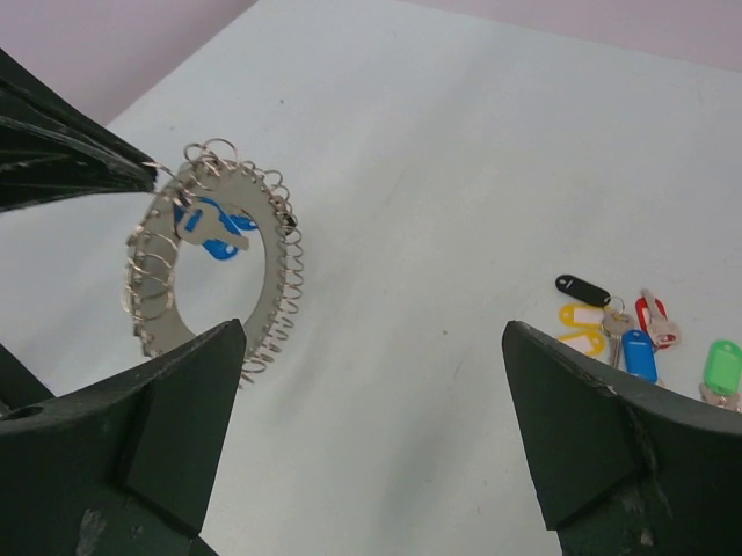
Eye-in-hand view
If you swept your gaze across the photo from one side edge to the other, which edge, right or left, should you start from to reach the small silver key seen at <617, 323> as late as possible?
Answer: left
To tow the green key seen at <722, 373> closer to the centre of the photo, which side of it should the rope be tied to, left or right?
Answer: left
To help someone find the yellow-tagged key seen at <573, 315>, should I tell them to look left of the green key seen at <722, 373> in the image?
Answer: yes
